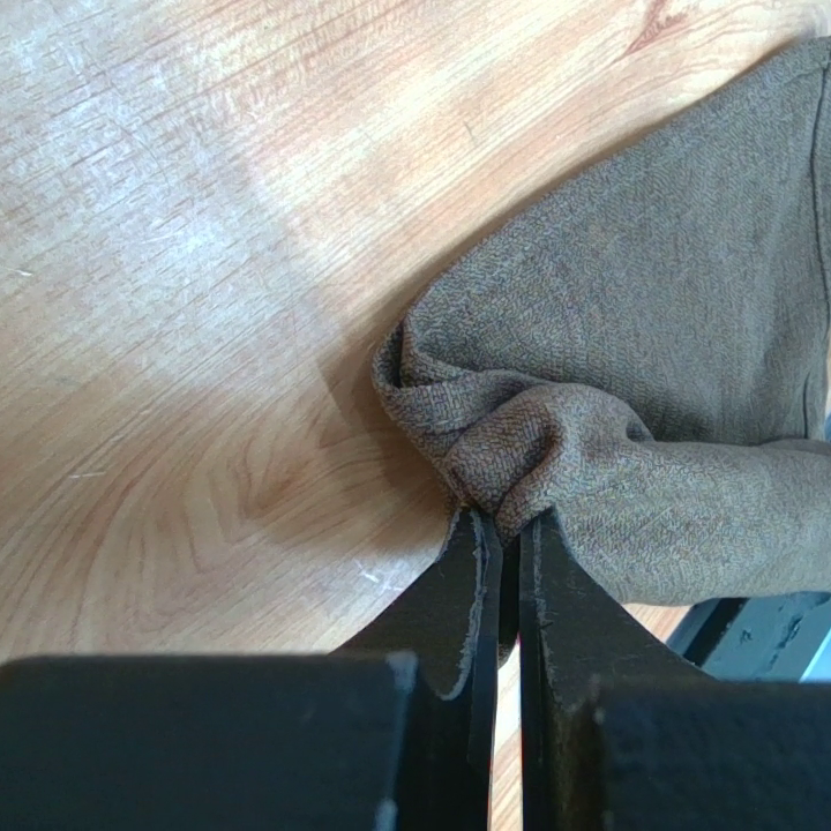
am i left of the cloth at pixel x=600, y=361 yes
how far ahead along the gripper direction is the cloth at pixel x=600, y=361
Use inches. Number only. 2.0
